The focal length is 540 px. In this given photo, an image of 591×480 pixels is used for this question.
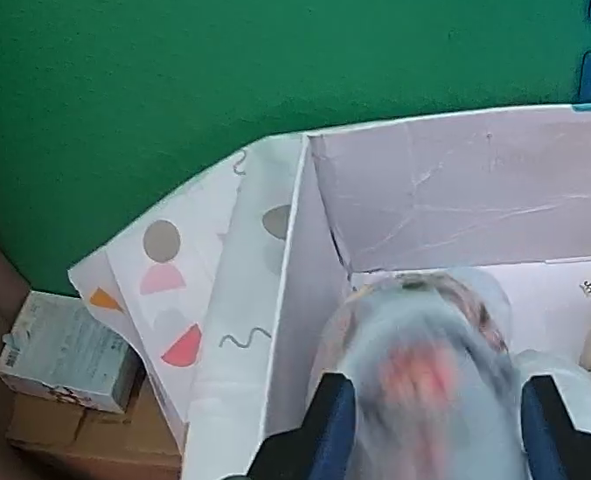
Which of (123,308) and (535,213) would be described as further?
(123,308)

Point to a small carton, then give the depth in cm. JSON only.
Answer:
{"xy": [69, 354], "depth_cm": 61.2}

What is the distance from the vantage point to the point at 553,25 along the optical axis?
340mm

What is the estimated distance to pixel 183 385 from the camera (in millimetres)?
403

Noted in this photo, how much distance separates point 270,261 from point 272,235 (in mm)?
20

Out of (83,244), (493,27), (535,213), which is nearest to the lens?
(535,213)

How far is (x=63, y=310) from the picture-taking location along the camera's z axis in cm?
65.7

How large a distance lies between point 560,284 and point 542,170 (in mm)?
78

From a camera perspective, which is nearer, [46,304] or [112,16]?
[112,16]

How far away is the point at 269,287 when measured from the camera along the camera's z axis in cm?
33.6

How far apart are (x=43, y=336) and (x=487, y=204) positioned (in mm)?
581

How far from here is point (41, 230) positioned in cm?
59.2

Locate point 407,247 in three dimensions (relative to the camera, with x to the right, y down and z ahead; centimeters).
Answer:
(6.3, 0.4, 29.7)

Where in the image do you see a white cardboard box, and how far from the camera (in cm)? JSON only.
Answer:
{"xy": [532, 200], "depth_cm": 26.1}

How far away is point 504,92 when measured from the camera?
39.0 cm

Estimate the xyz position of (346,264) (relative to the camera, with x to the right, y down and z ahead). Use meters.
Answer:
(0.029, 0.014, 0.310)

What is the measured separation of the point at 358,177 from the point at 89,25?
293 mm

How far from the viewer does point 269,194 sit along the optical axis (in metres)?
0.380

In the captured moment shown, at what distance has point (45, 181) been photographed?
0.536m
